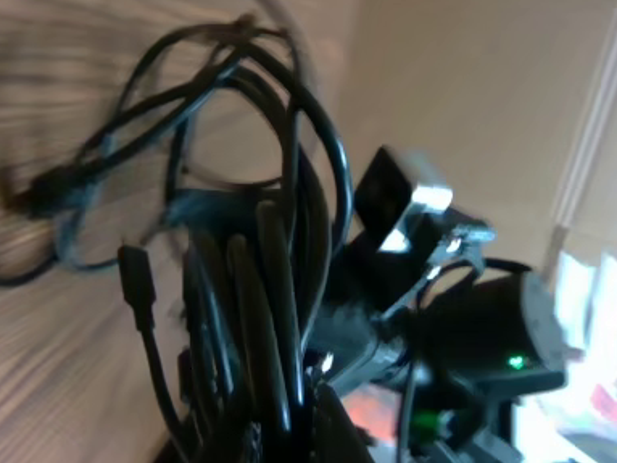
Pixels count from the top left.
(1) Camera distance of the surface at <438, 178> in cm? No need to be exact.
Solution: 26 centimetres or so.
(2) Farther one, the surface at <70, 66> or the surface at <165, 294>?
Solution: The surface at <165, 294>, it's more distant.
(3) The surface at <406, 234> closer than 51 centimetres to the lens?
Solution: yes
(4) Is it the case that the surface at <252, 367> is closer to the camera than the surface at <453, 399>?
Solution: yes
